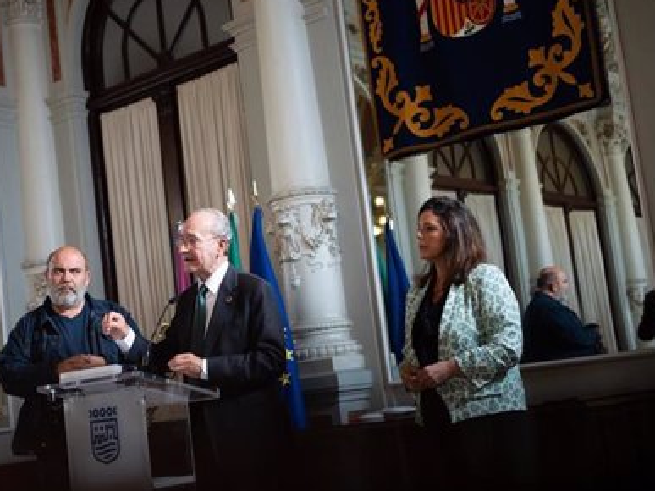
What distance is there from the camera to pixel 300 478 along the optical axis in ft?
3.51

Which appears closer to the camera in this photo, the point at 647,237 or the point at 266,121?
the point at 647,237

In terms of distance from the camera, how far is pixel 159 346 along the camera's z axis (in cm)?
344

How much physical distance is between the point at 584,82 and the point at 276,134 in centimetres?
166

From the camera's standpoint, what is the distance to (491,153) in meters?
6.32

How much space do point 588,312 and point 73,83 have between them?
3.65 m

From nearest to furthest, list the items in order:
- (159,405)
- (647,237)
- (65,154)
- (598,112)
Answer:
1. (159,405)
2. (647,237)
3. (598,112)
4. (65,154)

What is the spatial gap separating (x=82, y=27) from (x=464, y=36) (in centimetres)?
299

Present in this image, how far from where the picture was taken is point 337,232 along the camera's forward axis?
594 centimetres

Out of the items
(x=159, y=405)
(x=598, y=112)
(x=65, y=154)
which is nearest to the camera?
(x=159, y=405)

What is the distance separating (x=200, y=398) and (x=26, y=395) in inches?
35.9

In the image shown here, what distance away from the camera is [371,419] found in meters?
5.25

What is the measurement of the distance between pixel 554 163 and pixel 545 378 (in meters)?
1.58

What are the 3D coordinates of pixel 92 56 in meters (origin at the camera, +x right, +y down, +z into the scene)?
(-1.59, -1.28, 7.40)

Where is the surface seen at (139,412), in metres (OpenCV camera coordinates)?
(-0.46, 0.41, 2.68)

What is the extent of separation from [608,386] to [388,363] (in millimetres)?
1203

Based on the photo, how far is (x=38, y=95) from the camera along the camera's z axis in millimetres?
7302

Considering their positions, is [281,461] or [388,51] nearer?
[281,461]

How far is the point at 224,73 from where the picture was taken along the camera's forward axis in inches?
263

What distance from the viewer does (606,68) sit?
17.9ft

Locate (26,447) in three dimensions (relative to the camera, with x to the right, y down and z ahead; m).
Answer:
(-0.97, 0.65, 3.53)

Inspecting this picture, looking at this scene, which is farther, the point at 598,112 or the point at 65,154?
the point at 65,154

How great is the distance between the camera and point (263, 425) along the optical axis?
3.17 meters
